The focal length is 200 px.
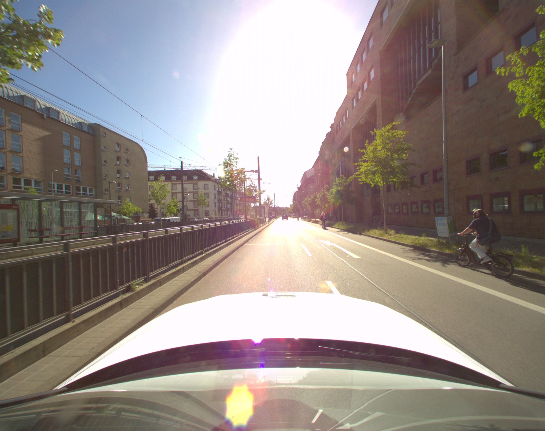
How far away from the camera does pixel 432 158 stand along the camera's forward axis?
43.6 feet

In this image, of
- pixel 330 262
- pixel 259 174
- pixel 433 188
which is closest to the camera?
pixel 330 262

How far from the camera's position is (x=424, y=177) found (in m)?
14.5

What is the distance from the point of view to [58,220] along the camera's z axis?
13.6 meters

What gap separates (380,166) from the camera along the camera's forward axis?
12.8 metres

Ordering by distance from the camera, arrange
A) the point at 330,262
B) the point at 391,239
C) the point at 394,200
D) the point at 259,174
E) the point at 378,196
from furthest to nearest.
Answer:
the point at 259,174, the point at 378,196, the point at 394,200, the point at 391,239, the point at 330,262

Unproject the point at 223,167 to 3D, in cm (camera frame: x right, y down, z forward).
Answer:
(-351, -304, 1350)

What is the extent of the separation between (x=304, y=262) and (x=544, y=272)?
5638 millimetres

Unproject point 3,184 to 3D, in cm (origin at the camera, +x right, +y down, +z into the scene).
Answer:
(-3392, -361, 2535)

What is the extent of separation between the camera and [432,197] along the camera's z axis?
44.0ft

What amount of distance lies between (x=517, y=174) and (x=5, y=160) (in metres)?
50.0

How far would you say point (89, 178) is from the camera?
36559mm

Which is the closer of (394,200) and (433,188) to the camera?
(433,188)

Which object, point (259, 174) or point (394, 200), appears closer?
point (394, 200)

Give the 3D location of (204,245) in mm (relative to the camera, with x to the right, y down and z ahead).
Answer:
(-2406, 1035, 6784)

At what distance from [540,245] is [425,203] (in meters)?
7.26

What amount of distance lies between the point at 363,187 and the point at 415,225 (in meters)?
12.7

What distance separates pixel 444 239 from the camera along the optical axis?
8982 millimetres

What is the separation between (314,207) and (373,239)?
2989 centimetres

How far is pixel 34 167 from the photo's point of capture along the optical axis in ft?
93.4

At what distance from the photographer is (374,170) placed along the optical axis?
1362 cm

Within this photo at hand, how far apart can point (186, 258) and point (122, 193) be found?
4843cm
